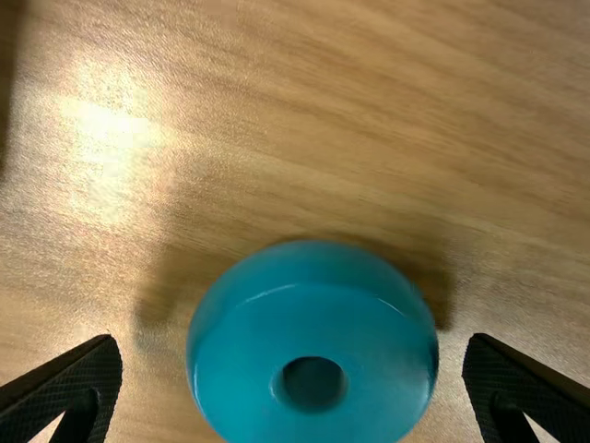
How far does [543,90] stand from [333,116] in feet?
0.152

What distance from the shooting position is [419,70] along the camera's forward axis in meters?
0.077

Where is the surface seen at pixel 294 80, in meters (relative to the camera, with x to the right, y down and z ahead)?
(0.001, -0.031, 0.078)

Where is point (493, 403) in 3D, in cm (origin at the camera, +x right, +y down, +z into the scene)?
(4.7, 4.2, 8.1)

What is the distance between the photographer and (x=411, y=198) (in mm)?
87

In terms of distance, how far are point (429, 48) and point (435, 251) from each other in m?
0.048

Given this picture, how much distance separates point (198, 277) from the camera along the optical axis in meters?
0.096

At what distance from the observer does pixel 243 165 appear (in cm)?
8.5

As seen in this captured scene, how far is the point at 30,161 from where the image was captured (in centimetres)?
8.5

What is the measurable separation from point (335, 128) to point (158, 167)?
0.043 meters

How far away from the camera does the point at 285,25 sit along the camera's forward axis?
0.074m

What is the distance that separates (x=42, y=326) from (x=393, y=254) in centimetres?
10.2

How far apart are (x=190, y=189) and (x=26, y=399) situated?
2.04 inches

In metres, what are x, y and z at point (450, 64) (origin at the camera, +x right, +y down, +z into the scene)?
(0.035, -0.034, 0.076)

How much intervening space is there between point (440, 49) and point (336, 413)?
86mm

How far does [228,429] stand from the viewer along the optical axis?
0.089 m

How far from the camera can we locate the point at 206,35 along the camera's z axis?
0.247ft

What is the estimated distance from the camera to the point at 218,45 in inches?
2.99
